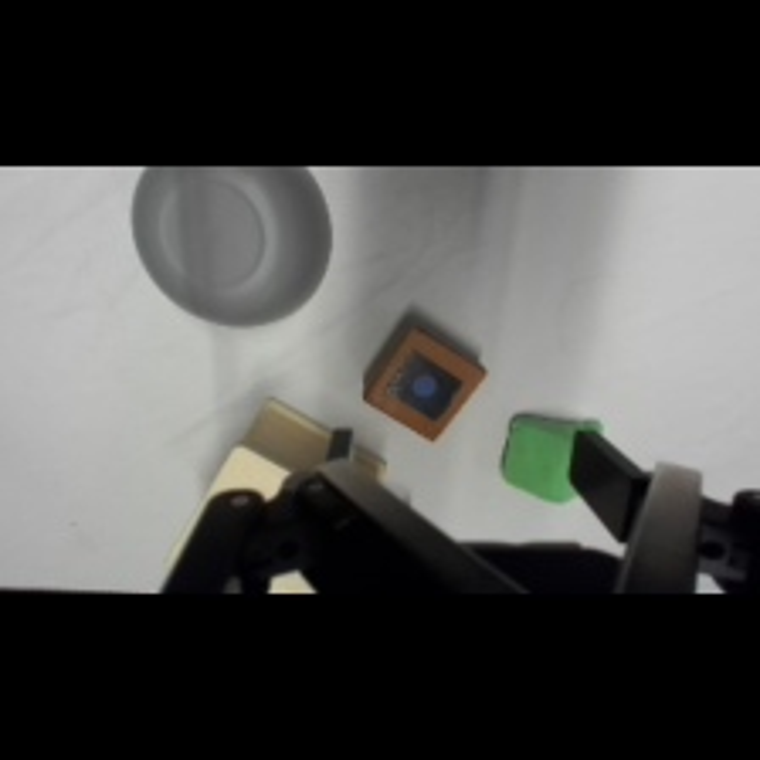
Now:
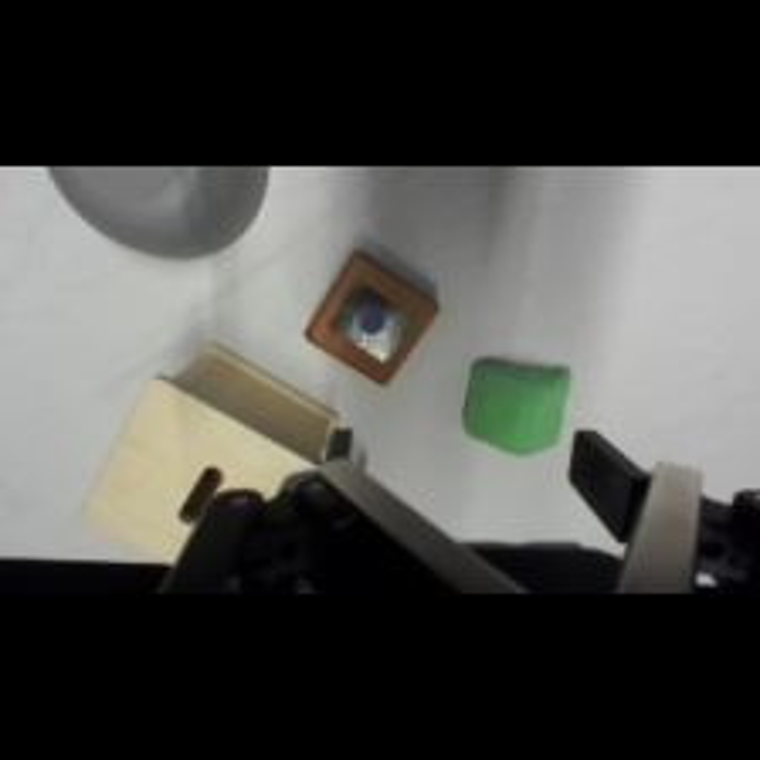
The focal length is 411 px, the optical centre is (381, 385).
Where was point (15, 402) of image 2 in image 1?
[89, 450]
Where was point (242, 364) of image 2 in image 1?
[300, 418]
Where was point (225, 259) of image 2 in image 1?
[289, 325]
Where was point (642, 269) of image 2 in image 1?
[671, 334]
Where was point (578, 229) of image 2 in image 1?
[612, 299]
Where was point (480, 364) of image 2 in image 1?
[517, 418]
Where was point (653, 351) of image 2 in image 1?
[679, 406]
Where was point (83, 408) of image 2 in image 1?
[151, 456]
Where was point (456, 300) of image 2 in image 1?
[498, 361]
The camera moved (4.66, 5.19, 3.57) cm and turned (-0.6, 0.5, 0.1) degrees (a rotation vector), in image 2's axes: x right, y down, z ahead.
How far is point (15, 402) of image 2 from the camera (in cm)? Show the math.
Same point in image 1: (89, 450)
Lens distortion: small
Corrected for the turn = (89, 450) rotated by (0.6, -0.5, -0.1) degrees = (84, 447)
Shift in x = 84 - 15 = 69 px
Pixels from centre = 84 - 381 = -297 px
Depth = (focal length * move right - pixels from centre * move ahead) / shift = (411 * 4.66 - (-297) * 3.57) / 69 = (1915.26 - (-1060.29)) / 69 = 2975.55 / 69 = 43.1 cm
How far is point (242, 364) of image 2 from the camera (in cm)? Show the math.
Same point in image 1: (300, 418)
Lens distortion: small
Corrected for the turn = (300, 418) rotated by (0.6, -0.5, -0.1) degrees = (296, 414)
Shift in x = 296 - 242 = 54 px
Pixels from centre = 296 - 381 = -85 px
Depth = (focal length * move right - pixels from centre * move ahead) / shift = (411 * 4.66 - (-85) * 3.57) / 54 = (1915.26 - (-303.45)) / 54 = 2218.71 / 54 = 41.1 cm
